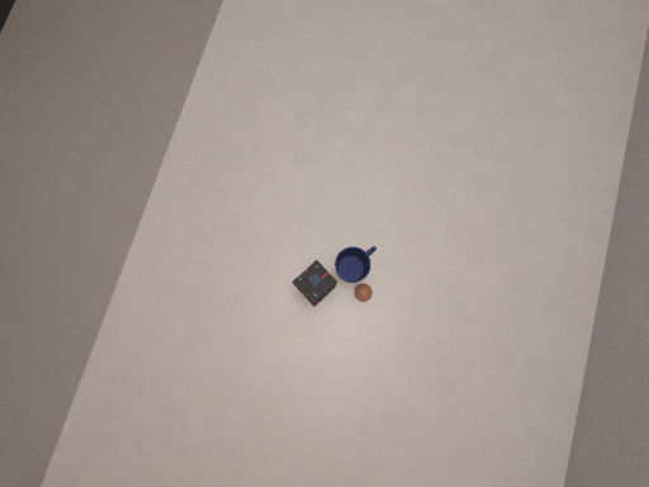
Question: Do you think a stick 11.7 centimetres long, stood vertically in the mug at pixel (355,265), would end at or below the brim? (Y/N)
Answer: N

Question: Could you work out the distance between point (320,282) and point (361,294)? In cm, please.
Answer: 15.9

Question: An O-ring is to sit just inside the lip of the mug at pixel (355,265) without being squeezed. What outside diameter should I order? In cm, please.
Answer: 6.9

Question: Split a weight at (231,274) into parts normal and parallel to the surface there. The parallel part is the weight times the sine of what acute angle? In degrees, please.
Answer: 0

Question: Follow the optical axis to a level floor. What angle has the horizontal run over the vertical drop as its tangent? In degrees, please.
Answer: 10

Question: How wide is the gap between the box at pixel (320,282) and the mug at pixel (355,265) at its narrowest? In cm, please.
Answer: 1.7

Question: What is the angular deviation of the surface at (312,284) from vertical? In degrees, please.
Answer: 90

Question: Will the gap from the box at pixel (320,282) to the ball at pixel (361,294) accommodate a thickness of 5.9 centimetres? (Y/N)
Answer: N

